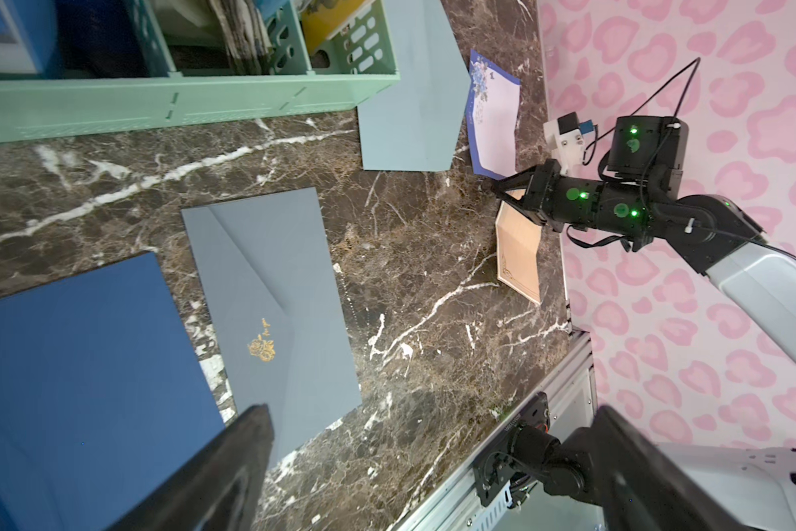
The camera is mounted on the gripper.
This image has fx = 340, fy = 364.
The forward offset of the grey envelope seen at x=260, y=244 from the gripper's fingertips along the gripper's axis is twenty centimetres.
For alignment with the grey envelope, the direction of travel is left.
